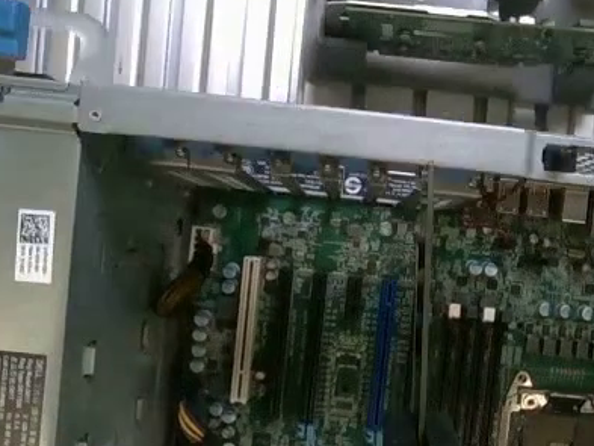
Give an estimate of the distance between pixel column 298, row 195 and pixel column 372, row 102. (in cm)
Answer:
Just about 7.9 centimeters.
Give an estimate of the distance between pixel column 156, row 167 and pixel column 398, row 76. (in cm)
Answer:
Just about 17.4 centimeters.
Give an estimate of the distance between pixel column 14, row 167 and pixel column 115, row 183. (in cm)
Answer:
Just about 4.1 centimeters.
Give me the depth of pixel column 298, row 195. (in cm)
Answer:
I'd estimate 36.0 centimeters.
How far into the scene is pixel column 287, row 180, counting from the camera, in cm?
Answer:
It's roughly 30.0 centimeters from the lens.
what is distance of pixel column 115, row 183 to the camera
(in cm)
Answer:
Close to 25.5 centimeters.
